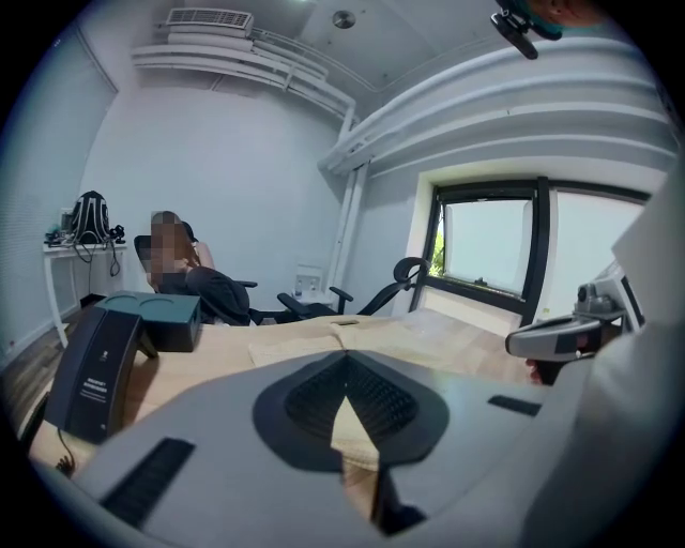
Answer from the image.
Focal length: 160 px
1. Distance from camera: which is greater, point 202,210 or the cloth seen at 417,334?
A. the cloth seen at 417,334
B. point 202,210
B.
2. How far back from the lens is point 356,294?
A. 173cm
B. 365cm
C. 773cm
A.
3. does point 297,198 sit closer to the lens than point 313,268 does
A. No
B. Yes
B.
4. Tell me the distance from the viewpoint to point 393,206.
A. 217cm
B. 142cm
B.
